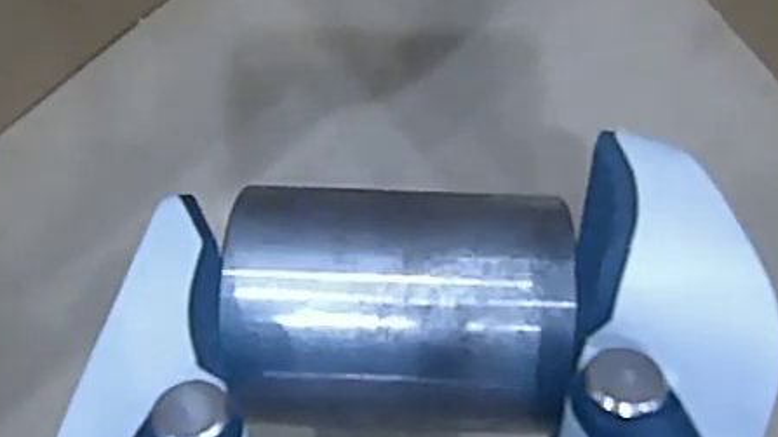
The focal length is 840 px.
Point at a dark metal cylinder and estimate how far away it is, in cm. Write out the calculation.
Pixel: (394, 303)
Endpoints: (380, 426), (388, 191)
Span in the image = sqrt((388 - 380)**2 + (426 - 191)**2) = 235 px
Real span ~ 3.2 cm
Distance from the camera = focal length * real span / span in the image = 840 * 3.2 / 235 = 11.4 cm
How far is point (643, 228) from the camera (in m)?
0.100
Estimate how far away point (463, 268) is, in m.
0.113
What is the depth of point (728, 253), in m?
0.098
